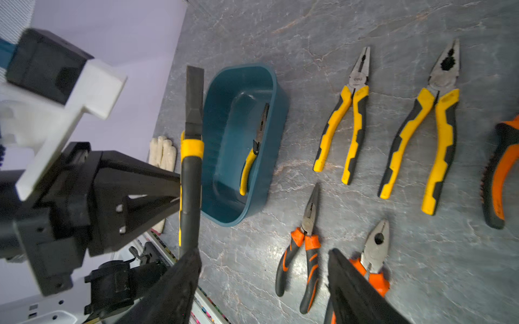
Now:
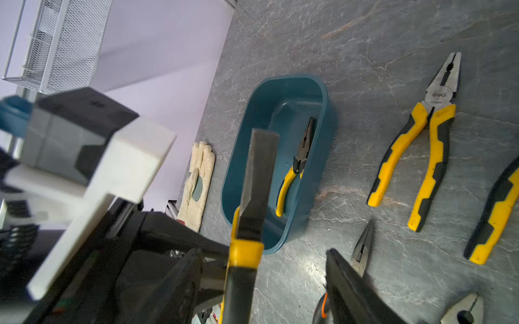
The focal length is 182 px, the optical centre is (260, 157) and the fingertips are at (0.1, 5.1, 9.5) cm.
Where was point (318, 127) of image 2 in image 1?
[270, 109]
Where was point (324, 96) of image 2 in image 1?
[274, 81]
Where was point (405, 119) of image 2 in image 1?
[337, 99]
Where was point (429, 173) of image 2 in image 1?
[353, 138]
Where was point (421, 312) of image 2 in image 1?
[354, 245]
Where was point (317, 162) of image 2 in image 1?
[272, 140]
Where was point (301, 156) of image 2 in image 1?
[259, 138]
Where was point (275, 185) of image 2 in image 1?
[237, 168]
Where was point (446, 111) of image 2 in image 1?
[363, 91]
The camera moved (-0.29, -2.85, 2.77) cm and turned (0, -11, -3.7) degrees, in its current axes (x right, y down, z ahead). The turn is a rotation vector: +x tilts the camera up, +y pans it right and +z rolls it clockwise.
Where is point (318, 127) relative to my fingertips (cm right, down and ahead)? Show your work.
Match in image 1: (270, 109)
Lens distortion: small, but non-square pixels can throw off triangulation
Depth ~ 22.1 cm
Right of the camera ~ 7.0 cm
Down from the camera ~ -3.4 cm
From the fingertips = (right, down, depth) - fingertips = (7.0, -3.4, 22.1) - (0.1, 5.1, 9.5) = (6.9, -8.5, 12.6) cm
Would closing now pinch that exact spot? no
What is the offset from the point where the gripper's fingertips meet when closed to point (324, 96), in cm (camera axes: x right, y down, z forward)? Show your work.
Match in image 1: (274, 81)
Lens distortion: small, but non-square pixels can throw off triangulation
Depth ~ 22.4 cm
Right of the camera ~ 7.8 cm
Down from the camera ~ -7.0 cm
From the fingertips = (right, down, depth) - fingertips = (7.8, -7.0, 22.4) - (0.1, 5.1, 9.5) = (7.7, -12.1, 12.9) cm
Would closing now pinch that exact spot? no
